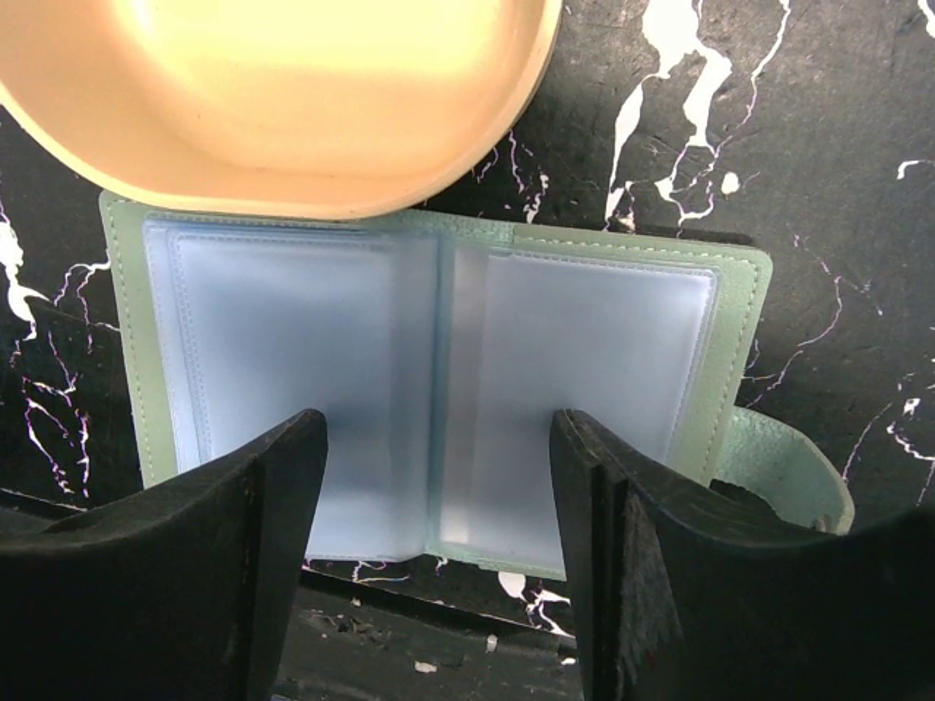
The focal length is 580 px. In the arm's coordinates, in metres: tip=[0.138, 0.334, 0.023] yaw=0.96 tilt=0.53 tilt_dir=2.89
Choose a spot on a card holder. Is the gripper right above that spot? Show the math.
Card holder: pixel (436, 332)
Going straight down, the gripper lands at: (442, 408)
Offset right in the picture ≈ -0.002 m
Offset up in the picture ≈ 0.022 m
Picture right, in the arm's axes = (cos(yaw), sin(yaw)) = (cos(0.96), sin(0.96)) = (0.574, 0.819)
Picture up, in the arm's axes = (-sin(yaw), cos(yaw)) = (-0.819, 0.574)
Move = offset right × picture right + offset up × picture up = -0.002 × (0.574, 0.819) + 0.022 × (-0.819, 0.574) = (-0.019, 0.011) m
Goal = tip + move = (0.138, 0.334) + (-0.019, 0.011) = (0.119, 0.345) m
Distance to move = √((-0.019)² + 0.011²) = 0.022 m
Lined up (within 0.02 m)? 0.022 ≥ 0.02, so no
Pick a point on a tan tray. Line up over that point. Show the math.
Tan tray: pixel (289, 108)
Going straight down, the gripper lands at: (442, 408)
Offset right in the picture ≈ -0.034 m
Offset up in the picture ≈ 0.075 m
Picture right, in the arm's axes = (cos(yaw), sin(yaw)) = (cos(0.96), sin(0.96)) = (0.574, 0.819)
Picture up, in the arm's axes = (-sin(yaw), cos(yaw)) = (-0.819, 0.574)
Move = offset right × picture right + offset up × picture up = -0.034 × (0.574, 0.819) + 0.075 × (-0.819, 0.574) = (-0.081, 0.015) m
Goal = tip + move = (0.138, 0.334) + (-0.081, 0.015) = (0.057, 0.349) m
Distance to move = √((-0.081)² + 0.015²) = 0.082 m
Lined up already (within 0.02 m)? 0.082 ≥ 0.02, so no
